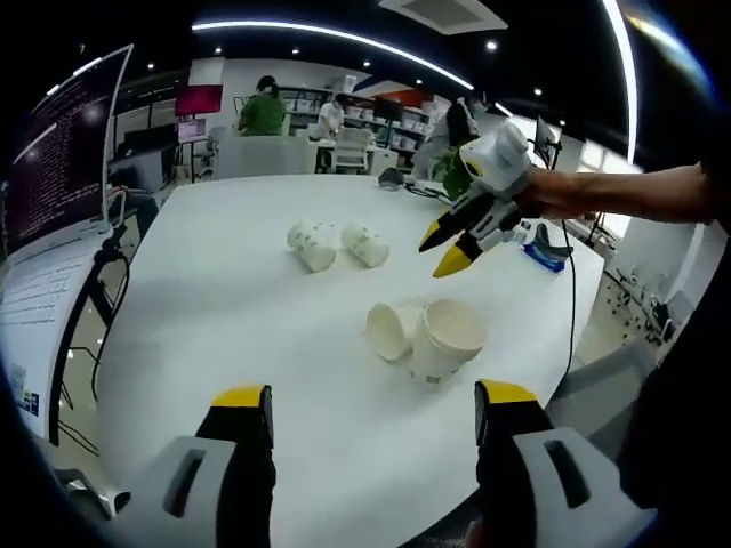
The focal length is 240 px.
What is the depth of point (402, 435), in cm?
22.1
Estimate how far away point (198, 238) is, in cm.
46.0
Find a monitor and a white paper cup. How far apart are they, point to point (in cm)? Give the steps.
Monitor: at (197, 103), depth: about 154.6 cm
White paper cup: at (359, 239), depth: about 47.1 cm
Gap in the image plane: about 250.2 cm
Depth gap = 154.6 - 47.1 = 107.5 cm
Total distance = sqrt(gap in the image plane^2 + depth gap^2) = sqrt(250.2^2 + 107.5^2) = 272.3 cm
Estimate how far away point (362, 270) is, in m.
0.47
